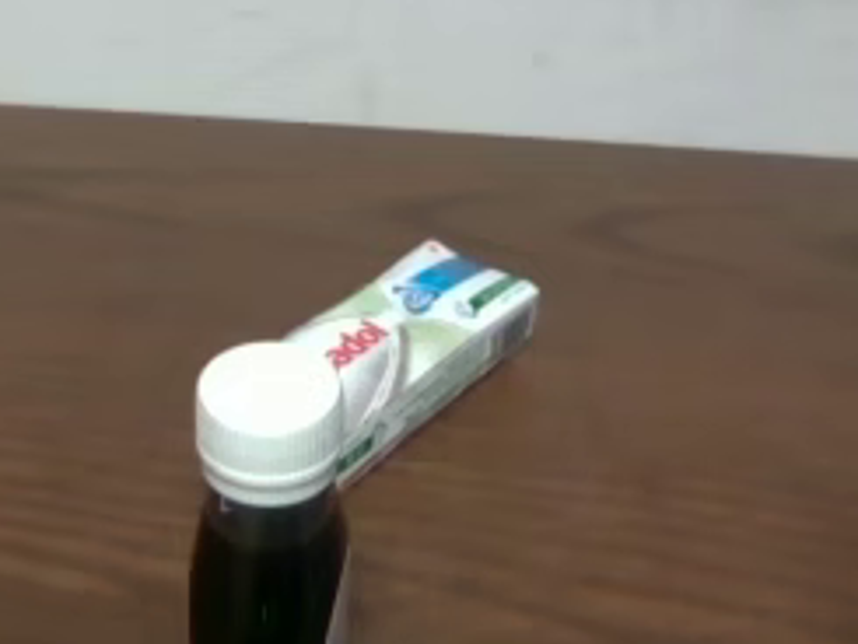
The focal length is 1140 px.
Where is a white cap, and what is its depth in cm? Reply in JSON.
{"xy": [274, 421], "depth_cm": 22.6}
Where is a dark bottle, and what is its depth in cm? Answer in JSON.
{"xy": [274, 530], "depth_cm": 23.4}
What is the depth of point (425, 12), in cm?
58.4
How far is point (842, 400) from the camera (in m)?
0.415
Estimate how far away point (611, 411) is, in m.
0.408
